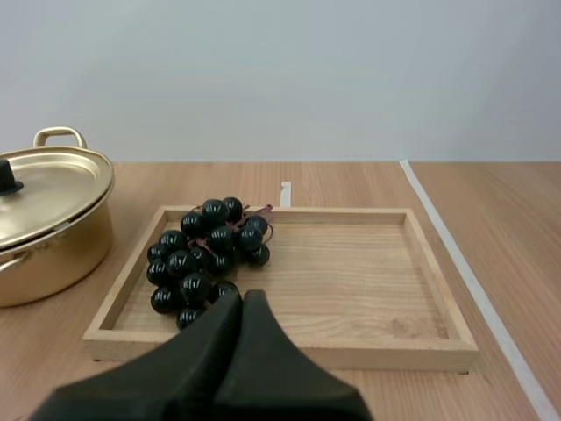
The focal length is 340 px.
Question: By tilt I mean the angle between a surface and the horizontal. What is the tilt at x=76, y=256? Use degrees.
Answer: 79 deg

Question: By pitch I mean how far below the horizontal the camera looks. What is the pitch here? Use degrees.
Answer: 35 deg

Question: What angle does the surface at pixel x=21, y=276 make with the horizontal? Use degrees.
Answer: 76 deg

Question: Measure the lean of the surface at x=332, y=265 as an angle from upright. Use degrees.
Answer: 89 deg

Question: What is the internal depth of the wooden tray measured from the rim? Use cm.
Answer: 1.6 centimeters

